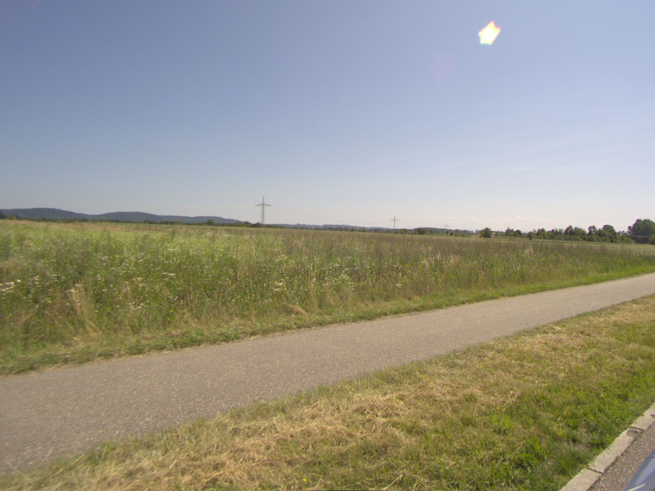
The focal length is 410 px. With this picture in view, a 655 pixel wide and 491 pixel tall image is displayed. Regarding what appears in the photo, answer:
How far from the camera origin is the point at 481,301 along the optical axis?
11903 mm

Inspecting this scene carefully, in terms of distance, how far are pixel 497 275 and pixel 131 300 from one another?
12212 millimetres

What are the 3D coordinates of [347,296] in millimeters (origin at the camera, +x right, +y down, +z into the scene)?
(519, 1273, 10497)

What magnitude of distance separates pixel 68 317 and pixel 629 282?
21621 millimetres

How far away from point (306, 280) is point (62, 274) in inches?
241

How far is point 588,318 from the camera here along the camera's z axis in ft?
28.3

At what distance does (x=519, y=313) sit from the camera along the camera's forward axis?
9.98 meters

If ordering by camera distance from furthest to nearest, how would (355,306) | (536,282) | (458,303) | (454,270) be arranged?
(536,282), (454,270), (458,303), (355,306)

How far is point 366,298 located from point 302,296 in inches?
67.1

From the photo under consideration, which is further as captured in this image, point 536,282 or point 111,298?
point 536,282

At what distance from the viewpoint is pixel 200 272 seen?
47.2 feet

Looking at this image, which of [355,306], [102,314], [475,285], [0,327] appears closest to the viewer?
[0,327]

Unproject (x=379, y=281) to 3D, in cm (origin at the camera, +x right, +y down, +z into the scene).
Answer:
(166, 109, 1278)

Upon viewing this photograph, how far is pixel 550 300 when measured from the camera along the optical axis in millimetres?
12220

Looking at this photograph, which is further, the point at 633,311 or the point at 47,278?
the point at 47,278

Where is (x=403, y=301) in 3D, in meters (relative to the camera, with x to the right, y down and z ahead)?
(2.04, 1.45, 10.83)

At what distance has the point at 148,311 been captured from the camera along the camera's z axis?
816 cm

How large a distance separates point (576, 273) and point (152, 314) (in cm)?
1961

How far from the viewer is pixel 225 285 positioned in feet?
34.6

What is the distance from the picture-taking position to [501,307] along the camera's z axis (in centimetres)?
1102

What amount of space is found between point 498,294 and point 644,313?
4364 millimetres

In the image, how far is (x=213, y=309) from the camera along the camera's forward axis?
362 inches

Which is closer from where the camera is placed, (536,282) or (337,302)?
(337,302)
